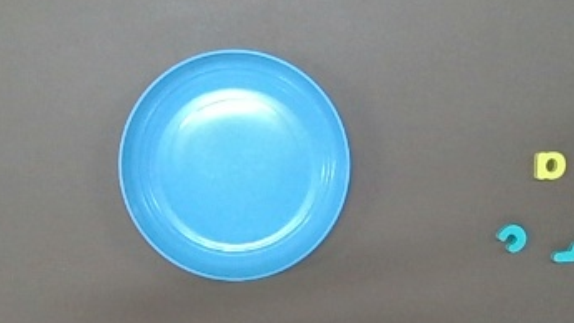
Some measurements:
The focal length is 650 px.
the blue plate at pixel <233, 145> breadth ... 19.6 centimetres
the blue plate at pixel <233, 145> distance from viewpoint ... 56.6 centimetres
